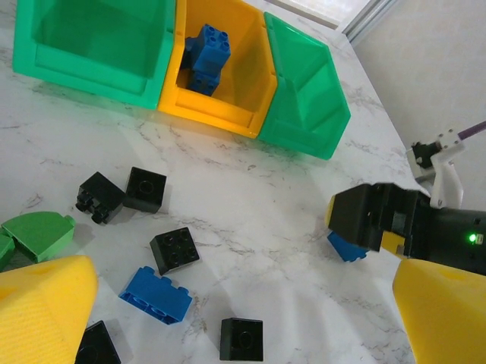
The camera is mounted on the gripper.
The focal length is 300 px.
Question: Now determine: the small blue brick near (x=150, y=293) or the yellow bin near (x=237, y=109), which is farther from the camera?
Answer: My answer is the yellow bin.

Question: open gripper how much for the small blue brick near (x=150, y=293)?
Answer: Something like 4.7cm.

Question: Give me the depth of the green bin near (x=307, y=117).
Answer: The depth is 45.9cm.

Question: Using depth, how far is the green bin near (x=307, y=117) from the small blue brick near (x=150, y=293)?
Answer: 34.7cm

